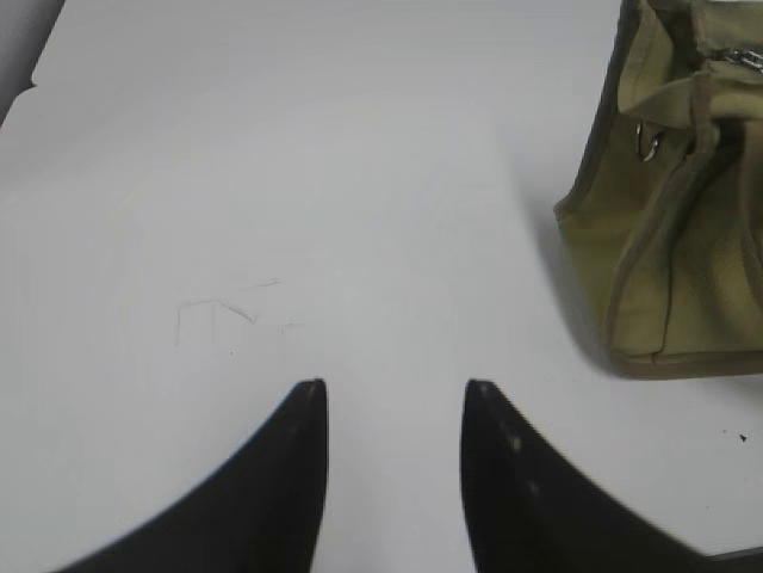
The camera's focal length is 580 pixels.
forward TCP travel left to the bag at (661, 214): 0.217 m.
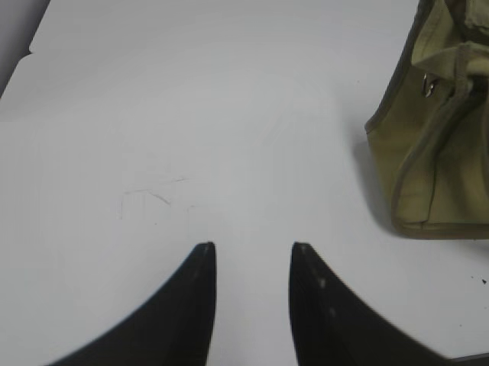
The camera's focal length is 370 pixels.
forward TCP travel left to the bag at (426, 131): 0.214 m.
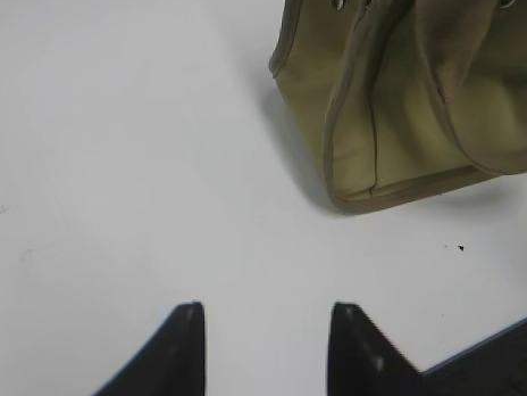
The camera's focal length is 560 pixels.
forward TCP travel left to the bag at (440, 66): 0.228 m.
